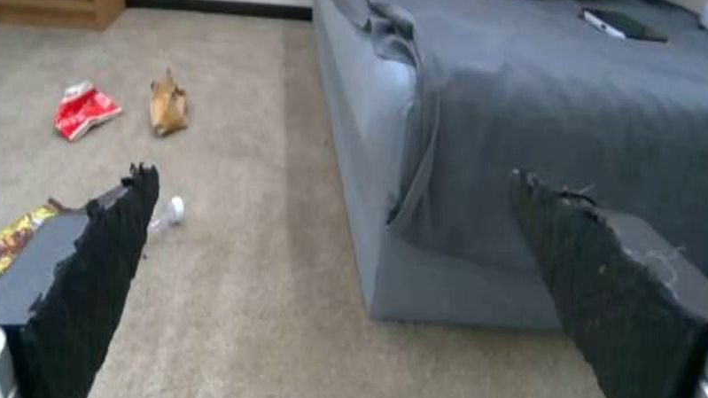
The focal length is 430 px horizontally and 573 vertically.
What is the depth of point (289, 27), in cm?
183.0
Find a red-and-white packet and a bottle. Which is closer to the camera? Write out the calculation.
Red-and-white packet: at (85, 106), depth ~ 104.6 cm
Bottle: at (167, 215), depth ~ 76.1 cm
Compare the depths: 76.1 < 104.6
Closer to the camera: bottle
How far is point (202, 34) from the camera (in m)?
1.666
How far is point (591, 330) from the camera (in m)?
0.095
